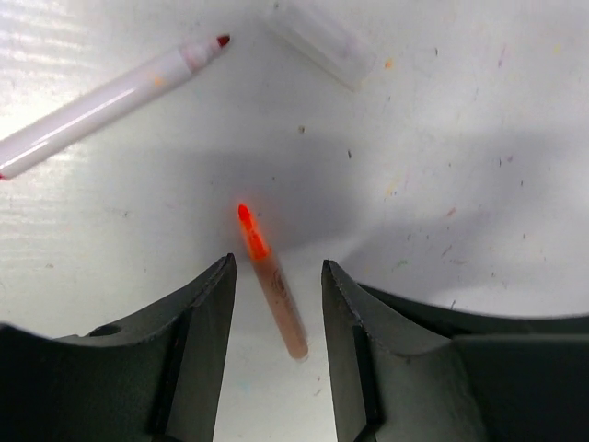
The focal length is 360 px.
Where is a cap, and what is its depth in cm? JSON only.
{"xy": [297, 20], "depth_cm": 12.4}
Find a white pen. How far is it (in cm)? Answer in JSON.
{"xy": [29, 146], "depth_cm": 11.1}
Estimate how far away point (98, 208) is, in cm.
13.3
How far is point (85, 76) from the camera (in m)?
0.111
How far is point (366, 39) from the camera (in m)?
0.135
